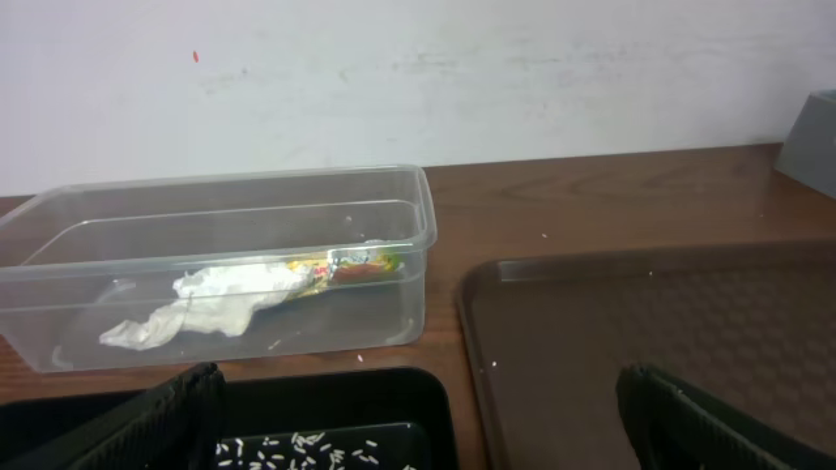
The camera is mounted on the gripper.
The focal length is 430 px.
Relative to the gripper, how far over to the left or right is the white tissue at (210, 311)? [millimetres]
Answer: left: 140 mm
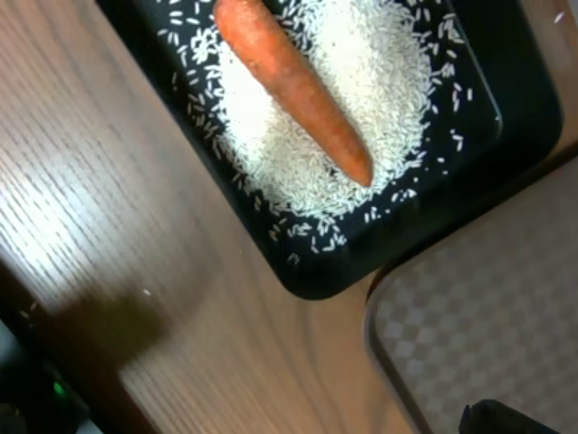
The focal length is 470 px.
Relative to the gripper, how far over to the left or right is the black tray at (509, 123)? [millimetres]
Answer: right: 168 mm
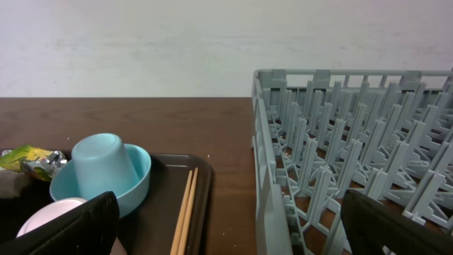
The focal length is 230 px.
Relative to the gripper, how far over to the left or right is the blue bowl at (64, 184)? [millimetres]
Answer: left: 203 mm
